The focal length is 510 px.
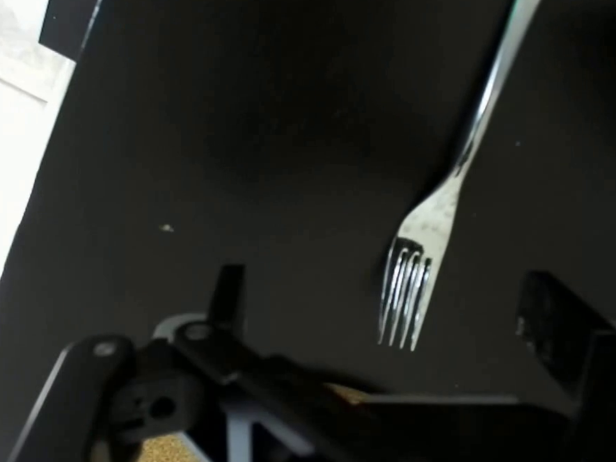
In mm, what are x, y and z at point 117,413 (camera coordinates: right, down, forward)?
(-36, 35, 95)

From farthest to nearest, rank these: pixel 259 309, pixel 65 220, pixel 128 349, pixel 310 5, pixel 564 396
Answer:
1. pixel 564 396
2. pixel 259 309
3. pixel 65 220
4. pixel 310 5
5. pixel 128 349

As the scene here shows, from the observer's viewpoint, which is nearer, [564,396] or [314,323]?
[314,323]

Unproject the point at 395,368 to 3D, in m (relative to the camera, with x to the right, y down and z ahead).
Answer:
(0.041, 0.064, 0.241)

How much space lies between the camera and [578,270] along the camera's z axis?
0.227 m

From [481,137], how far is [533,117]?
0.020 meters

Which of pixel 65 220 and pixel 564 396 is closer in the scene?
pixel 65 220

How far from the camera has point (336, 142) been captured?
0.197 metres

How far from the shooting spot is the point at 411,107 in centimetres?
19.4

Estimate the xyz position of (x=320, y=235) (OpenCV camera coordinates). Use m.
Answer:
(0.005, 0.002, 0.212)

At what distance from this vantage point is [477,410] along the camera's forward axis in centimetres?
9.6

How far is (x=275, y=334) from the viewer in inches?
9.02

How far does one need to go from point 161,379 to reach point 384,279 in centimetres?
12.9

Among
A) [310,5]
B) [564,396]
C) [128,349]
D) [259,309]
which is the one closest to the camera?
[128,349]

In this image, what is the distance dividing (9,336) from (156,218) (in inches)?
3.52

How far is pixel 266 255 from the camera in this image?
0.214 meters

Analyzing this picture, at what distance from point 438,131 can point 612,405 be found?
0.128m

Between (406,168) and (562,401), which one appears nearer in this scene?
(406,168)

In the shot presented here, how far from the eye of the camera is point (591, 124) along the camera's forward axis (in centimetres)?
20.2

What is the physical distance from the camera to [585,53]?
0.626 ft

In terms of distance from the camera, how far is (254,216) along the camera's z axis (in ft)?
0.677

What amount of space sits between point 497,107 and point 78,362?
168 mm

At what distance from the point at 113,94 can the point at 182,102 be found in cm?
2.5
